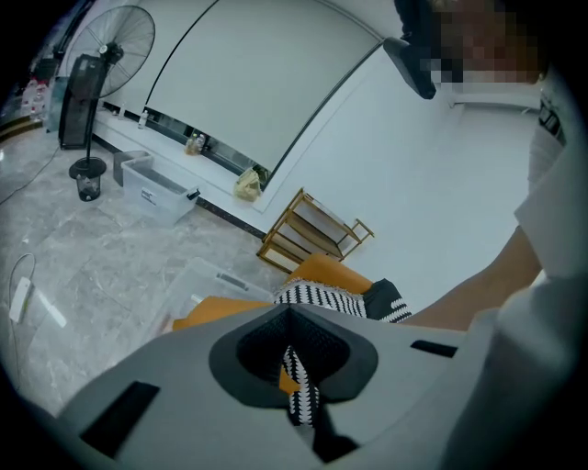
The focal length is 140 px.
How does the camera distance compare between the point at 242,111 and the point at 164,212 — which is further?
the point at 242,111

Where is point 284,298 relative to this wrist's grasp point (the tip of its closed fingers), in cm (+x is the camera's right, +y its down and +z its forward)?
(-5.3, 29.9, 62.2)

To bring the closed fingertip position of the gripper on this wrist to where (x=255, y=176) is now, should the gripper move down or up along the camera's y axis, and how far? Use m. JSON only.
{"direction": "up", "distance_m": 0.537}

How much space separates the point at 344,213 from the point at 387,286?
30.29 inches

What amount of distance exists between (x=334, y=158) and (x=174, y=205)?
4.180 feet

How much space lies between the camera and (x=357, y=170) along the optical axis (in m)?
1.103

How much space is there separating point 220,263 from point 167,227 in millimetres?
493

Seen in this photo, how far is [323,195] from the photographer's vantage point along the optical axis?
122.1cm

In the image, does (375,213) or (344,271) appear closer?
(344,271)

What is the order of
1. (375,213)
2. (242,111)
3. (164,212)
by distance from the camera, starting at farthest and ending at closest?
1. (375,213)
2. (242,111)
3. (164,212)

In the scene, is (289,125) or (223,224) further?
(223,224)

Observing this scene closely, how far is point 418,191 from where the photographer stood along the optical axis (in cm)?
97.1

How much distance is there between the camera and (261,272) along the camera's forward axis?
3.650ft

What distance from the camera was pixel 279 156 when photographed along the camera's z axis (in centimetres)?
117.6

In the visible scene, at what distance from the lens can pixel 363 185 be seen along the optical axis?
1174 mm

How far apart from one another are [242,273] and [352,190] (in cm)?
118.4

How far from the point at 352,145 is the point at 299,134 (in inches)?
17.62

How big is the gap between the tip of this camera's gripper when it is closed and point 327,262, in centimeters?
67.0

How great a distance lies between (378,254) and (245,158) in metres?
1.601

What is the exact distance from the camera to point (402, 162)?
3.424ft

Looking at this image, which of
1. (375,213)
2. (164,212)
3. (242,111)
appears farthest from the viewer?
(375,213)

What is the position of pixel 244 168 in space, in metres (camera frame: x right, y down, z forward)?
(-0.519, -0.731, 1.388)

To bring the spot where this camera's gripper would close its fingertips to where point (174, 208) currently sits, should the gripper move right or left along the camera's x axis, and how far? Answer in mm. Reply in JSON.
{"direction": "left", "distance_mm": 831}

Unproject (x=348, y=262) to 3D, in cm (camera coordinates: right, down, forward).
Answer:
(56.8, 27.1, 134.2)

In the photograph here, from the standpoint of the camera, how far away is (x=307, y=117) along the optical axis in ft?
3.251

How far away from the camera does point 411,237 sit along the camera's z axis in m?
0.900

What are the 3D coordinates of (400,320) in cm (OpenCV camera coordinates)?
(65.1, 51.9, 64.1)
